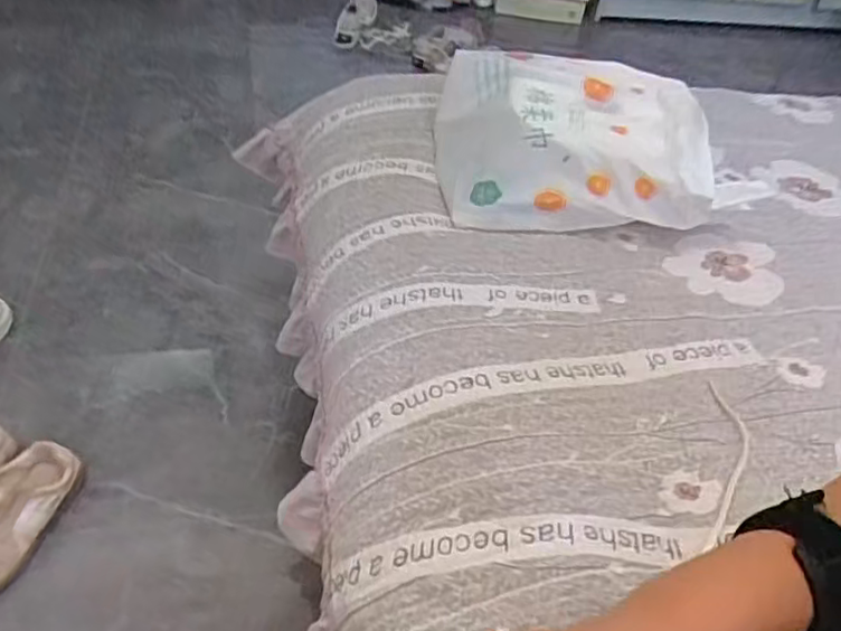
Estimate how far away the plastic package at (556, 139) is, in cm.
81.5
